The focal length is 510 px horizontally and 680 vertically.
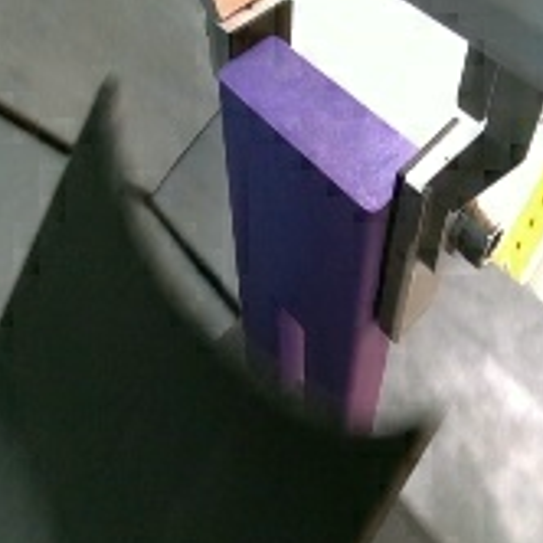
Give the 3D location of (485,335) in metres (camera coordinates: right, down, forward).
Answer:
(0.163, 0.036, 0.380)

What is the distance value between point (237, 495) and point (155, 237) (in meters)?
0.346

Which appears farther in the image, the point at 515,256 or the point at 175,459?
the point at 515,256

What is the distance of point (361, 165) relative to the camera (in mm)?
115

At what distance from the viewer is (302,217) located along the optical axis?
129 millimetres

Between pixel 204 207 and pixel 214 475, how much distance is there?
38.5 centimetres

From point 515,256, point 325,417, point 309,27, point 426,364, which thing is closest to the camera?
point 325,417

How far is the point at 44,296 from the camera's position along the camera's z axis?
0.494 feet

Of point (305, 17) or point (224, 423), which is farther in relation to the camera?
point (305, 17)

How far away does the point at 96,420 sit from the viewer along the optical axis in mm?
127

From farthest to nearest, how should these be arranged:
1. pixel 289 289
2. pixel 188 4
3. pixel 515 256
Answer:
pixel 188 4 > pixel 515 256 > pixel 289 289

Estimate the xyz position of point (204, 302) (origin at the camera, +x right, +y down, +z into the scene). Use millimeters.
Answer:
(-49, 18, 377)

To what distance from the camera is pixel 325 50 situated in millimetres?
711

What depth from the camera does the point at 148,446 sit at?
115 millimetres

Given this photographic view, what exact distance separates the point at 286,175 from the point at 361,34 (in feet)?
1.979

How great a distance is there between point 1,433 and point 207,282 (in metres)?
0.290

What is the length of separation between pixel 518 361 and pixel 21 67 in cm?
40.1

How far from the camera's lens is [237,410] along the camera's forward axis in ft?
0.335

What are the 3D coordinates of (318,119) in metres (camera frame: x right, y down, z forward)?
(0.011, -0.027, 0.124)

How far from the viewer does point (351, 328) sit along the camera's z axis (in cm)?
13.3

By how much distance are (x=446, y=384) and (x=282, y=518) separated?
28.8 centimetres

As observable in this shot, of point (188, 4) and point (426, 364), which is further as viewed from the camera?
point (188, 4)

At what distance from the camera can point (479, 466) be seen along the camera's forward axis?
313mm
